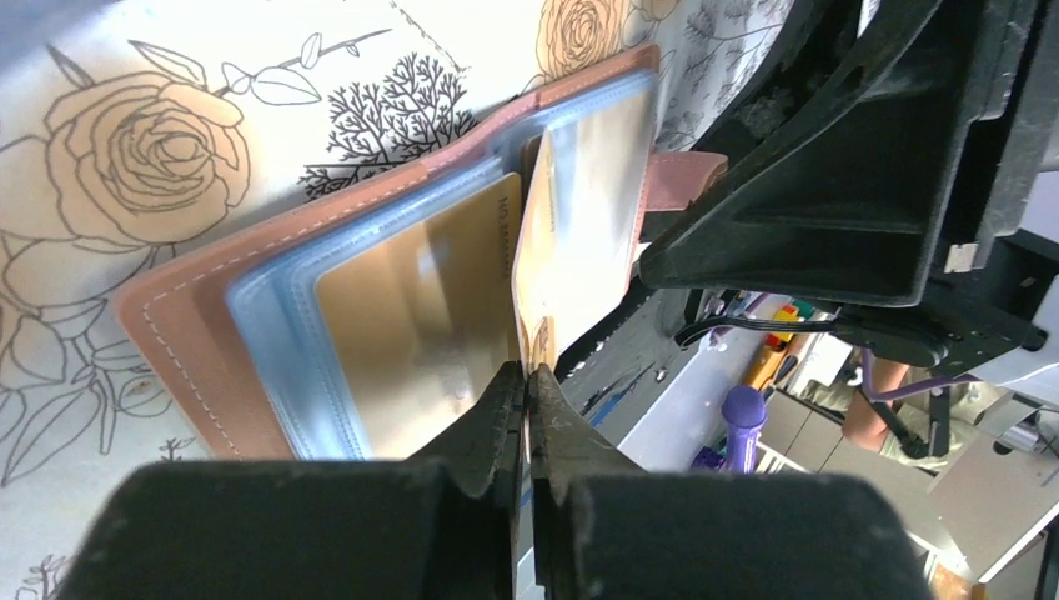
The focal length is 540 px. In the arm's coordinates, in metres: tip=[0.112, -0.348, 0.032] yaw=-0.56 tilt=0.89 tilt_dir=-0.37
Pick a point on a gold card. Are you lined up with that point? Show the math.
Gold card: pixel (417, 311)
Spot straight below the gripper: (481, 346)
Offset right in the image: about -0.019 m
Offset up in the image: about 0.026 m
Image right, in the arm's axes = (cos(yaw), sin(yaw)) = (cos(-0.56), sin(-0.56)) = (0.847, -0.531)
Image up, in the arm's axes = (-sin(yaw), cos(yaw)) = (0.531, 0.847)
Move = offset right * image right + offset up * image up = -0.019 * (0.847, -0.531) + 0.026 * (0.531, 0.847) = (-0.002, 0.032) m
Goal = tip + move = (0.112, -0.348) + (-0.002, 0.032) = (0.110, -0.316) m
Distance to move = sqrt((-0.002)^2 + 0.032^2) = 0.032 m
Lined up (within 0.02 m)? 0.032 >= 0.02, so no
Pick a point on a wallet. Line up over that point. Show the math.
Wallet: pixel (325, 331)
Spot straight below the gripper: (481, 346)
Offset right in the image: about -0.041 m
Offset up in the image: about 0.036 m
Image right, in the arm's axes = (cos(yaw), sin(yaw)) = (cos(-0.56), sin(-0.56)) = (0.847, -0.531)
Image up, in the arm's axes = (-sin(yaw), cos(yaw)) = (0.531, 0.847)
Move = offset right * image right + offset up * image up = -0.041 * (0.847, -0.531) + 0.036 * (0.531, 0.847) = (-0.016, 0.052) m
Goal = tip + move = (0.112, -0.348) + (-0.016, 0.052) = (0.096, -0.296) m
Distance to move = sqrt((-0.016)^2 + 0.052^2) = 0.054 m
Lined up to begin with (within 0.02 m)? 0.054 >= 0.02, so no
